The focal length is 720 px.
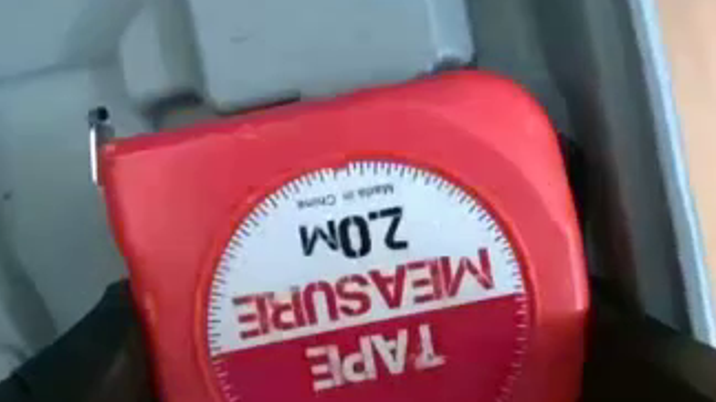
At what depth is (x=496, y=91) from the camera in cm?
8.2

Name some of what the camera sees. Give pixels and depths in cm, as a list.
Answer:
- red tape measure (354,305): 8.2 cm

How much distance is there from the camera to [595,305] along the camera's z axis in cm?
9.5

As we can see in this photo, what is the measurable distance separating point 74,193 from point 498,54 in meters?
0.062

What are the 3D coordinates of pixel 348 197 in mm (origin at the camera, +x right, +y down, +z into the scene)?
(-1, 0, 80)

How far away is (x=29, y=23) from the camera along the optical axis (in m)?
0.100

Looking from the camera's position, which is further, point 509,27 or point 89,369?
point 509,27

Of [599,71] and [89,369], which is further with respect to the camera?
[599,71]

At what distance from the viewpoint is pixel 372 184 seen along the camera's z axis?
0.264 feet

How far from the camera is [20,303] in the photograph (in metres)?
0.098

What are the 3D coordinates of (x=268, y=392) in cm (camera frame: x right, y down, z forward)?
(-1.0, 2.2, 8.2)

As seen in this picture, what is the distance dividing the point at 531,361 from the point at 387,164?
0.028 metres

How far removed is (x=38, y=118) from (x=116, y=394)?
0.046 metres

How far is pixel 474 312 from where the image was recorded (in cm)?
8.3

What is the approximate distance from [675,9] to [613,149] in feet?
0.069

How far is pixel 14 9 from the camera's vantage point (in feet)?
0.328

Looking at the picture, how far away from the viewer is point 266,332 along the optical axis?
0.081 m
